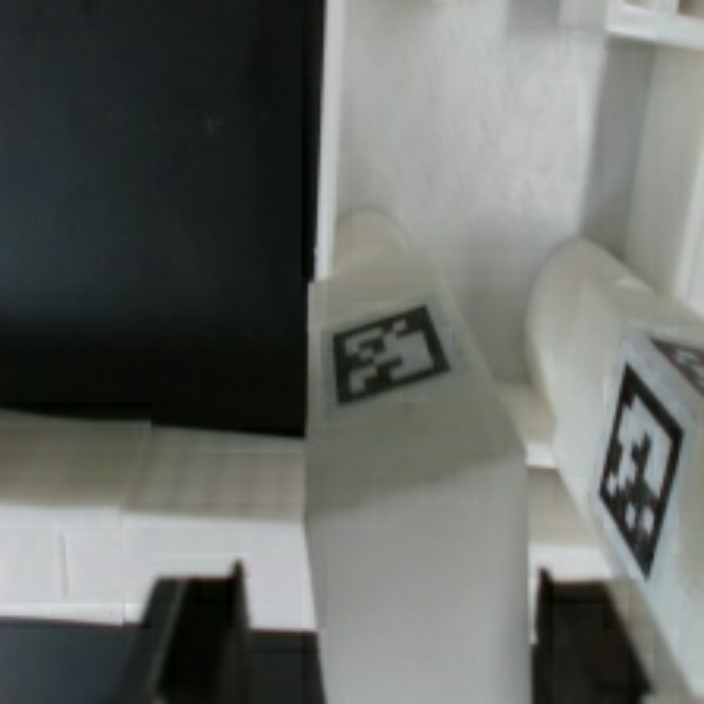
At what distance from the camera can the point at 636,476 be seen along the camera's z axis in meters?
0.11

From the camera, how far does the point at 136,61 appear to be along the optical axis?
14.0 centimetres

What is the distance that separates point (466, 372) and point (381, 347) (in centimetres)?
1.9

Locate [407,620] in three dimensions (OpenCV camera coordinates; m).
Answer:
(0.007, 0.022, 0.071)

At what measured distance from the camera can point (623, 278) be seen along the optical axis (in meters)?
0.14

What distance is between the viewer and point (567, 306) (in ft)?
0.46

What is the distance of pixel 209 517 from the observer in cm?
13.7

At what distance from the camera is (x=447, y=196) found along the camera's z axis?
15.2cm

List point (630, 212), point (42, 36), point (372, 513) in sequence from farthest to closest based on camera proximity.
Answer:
point (630, 212), point (42, 36), point (372, 513)

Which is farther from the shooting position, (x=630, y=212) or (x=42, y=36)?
(x=630, y=212)

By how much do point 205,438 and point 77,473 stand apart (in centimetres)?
3.6

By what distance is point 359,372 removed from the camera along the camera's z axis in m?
0.09

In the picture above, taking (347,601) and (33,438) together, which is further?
(33,438)

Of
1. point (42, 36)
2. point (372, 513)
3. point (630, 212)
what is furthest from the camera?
point (630, 212)

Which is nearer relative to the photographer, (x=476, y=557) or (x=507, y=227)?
(x=476, y=557)

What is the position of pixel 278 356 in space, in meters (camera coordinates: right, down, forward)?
(-0.026, 0.002, 0.160)

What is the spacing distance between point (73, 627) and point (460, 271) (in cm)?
15.1

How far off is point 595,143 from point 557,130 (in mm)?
12

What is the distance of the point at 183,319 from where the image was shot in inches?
6.13

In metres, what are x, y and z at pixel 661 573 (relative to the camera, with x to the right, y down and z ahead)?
(0.061, 0.026, 0.100)

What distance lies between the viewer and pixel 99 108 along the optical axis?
0.14m

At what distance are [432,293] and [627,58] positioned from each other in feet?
0.28

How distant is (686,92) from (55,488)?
0.18 meters
